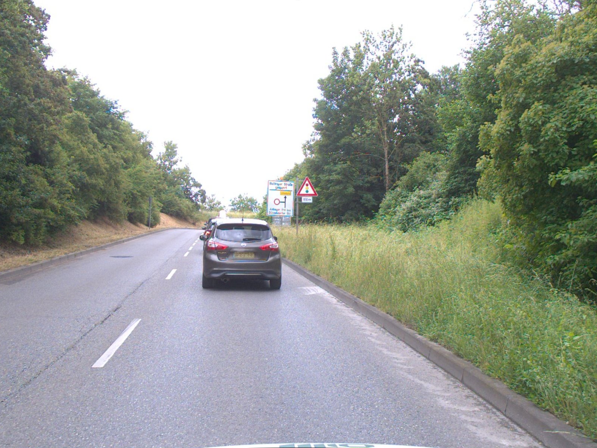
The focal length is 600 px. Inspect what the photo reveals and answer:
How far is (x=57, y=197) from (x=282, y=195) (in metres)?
15.0

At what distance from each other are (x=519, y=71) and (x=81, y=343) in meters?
6.70

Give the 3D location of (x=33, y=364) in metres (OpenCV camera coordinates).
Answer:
(-2.78, 1.41, 6.32)

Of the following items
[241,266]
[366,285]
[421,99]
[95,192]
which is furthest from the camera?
[421,99]

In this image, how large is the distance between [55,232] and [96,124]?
45.4ft

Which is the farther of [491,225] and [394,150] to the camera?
[394,150]

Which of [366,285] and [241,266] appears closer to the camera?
[366,285]

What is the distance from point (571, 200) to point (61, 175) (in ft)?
66.2

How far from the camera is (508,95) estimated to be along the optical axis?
856cm

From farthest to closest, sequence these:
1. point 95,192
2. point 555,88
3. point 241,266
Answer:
point 95,192, point 241,266, point 555,88

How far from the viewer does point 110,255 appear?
902 inches

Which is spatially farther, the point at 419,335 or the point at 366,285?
the point at 366,285

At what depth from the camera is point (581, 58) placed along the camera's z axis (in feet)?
26.1

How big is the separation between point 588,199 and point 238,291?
7.35 metres

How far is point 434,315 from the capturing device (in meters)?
7.99

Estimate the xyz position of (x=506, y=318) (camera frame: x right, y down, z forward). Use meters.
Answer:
(1.99, 0.86, 5.79)

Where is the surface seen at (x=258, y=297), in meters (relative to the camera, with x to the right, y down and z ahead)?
(-0.80, 1.41, 12.10)

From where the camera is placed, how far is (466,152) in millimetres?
28119

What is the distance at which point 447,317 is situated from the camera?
7.21 meters

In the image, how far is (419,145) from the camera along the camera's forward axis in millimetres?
42454

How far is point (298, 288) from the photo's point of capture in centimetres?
1370

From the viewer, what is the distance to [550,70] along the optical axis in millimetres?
7825

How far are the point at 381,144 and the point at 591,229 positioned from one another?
36167mm
